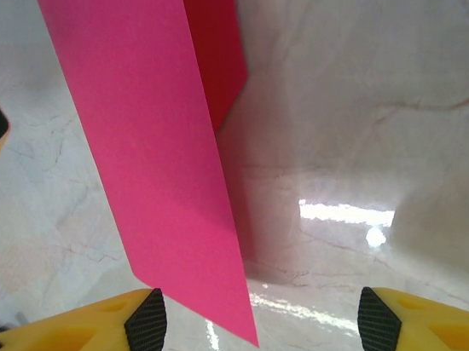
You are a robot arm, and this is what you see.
Operator: How far is the paper seen at x=118, y=30 from the tool's pointing line, up or down, in the wrist camera image? (Unit: millimeters) A rough figure will do. Say it as you would aloud.
Robot: up: sixty-eight millimetres
Operator: What lateral offset separates the paper seen at x=118, y=30 from the gripper's fingertips? (Unit: millimeters) A rough figure will do. Say it as you would aloud.
Robot: left: forty-nine millimetres
Operator: In the approach direction, what's the distance between the fingertips and the paper seen at x=118, y=30? (Unit: millimeters) A rough figure will do. Say it as you would aloud.
Robot: fifty-eight millimetres
